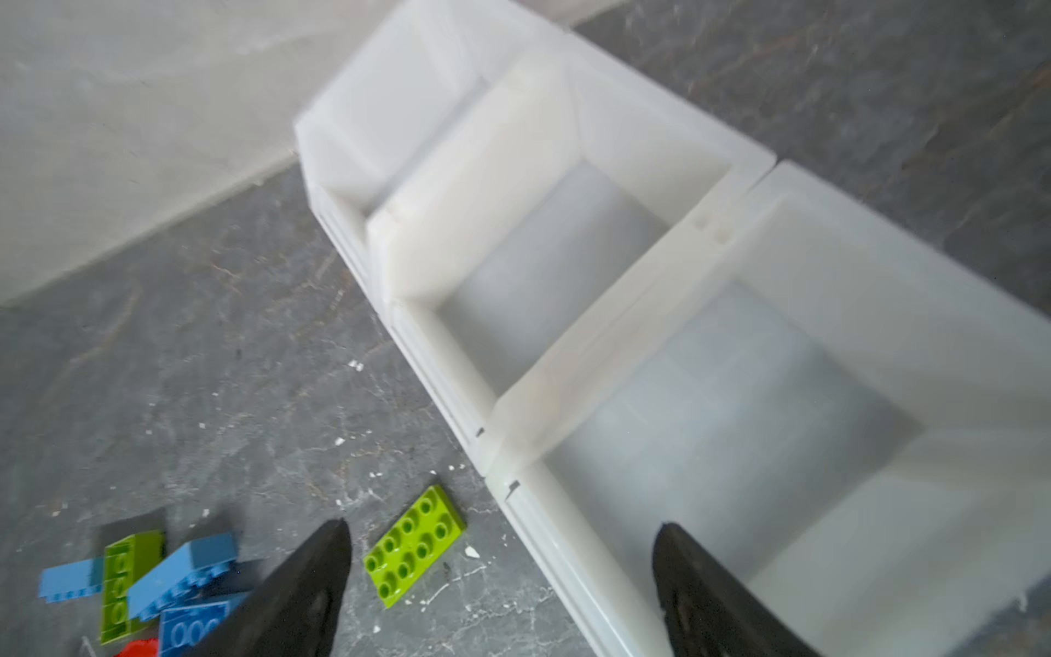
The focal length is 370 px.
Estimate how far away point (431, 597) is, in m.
0.221
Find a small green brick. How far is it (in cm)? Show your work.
Location: (428, 528)
Edge pixels: (375, 585), (450, 504)
Apparent size = sqrt((450 - 375)^2 + (585 - 504)^2) = 110 px
Actual size ≈ 6.7 cm
Distance from the camera = focal length * actual size / apparent size = 370 * 6.7 / 110 = 22.5 cm
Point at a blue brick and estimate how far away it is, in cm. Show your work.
Location: (202, 559)
Edge pixels: (167, 557), (193, 594)
Apparent size = sqrt((193 - 167)^2 + (594 - 557)^2) = 45 px
Actual size ≈ 3.1 cm
Distance from the camera = focal length * actual size / apparent size = 370 * 3.1 / 45 = 25.5 cm
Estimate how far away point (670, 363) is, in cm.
20.4
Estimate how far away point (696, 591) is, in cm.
7.4
